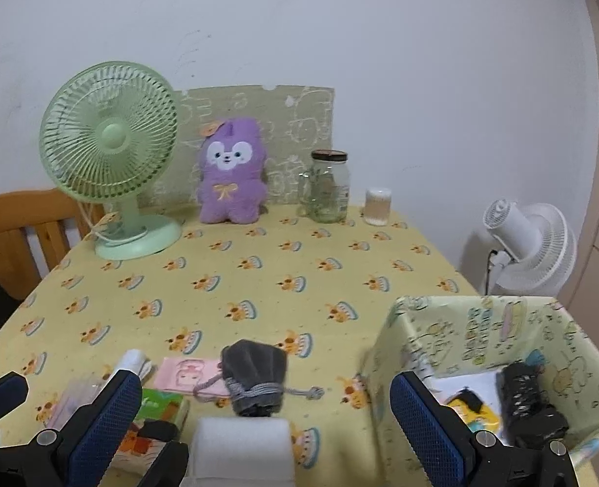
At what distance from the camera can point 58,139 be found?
0.965 feet

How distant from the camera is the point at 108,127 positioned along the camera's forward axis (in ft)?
1.059

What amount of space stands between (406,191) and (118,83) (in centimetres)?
65.2

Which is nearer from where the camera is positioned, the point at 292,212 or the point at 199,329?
the point at 199,329

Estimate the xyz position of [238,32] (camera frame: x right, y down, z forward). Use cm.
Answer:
(-11.1, -45.8, 52.1)

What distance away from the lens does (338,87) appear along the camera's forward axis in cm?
60.0

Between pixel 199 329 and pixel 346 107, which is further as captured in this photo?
pixel 346 107

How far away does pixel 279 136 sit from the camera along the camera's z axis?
63.3 cm

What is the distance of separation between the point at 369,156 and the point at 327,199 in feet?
0.607

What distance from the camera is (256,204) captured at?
1.913 feet

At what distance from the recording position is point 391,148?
66.9cm

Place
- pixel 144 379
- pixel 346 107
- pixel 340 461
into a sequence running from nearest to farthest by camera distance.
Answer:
pixel 340 461, pixel 144 379, pixel 346 107

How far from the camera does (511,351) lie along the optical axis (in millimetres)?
227

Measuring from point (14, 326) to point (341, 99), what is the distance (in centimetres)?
73.3

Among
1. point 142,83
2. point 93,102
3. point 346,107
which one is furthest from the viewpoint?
point 346,107

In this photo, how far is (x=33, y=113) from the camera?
484 mm

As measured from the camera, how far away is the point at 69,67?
464 millimetres

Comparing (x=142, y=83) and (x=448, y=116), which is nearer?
(x=142, y=83)

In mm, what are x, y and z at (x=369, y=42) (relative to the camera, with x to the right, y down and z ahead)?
(169, -458, 558)

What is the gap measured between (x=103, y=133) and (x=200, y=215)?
0.951ft

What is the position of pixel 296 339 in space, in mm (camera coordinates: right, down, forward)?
(-3, 98, 300)

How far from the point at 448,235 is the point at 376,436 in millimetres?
711

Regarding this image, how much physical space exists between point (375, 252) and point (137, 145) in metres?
0.401
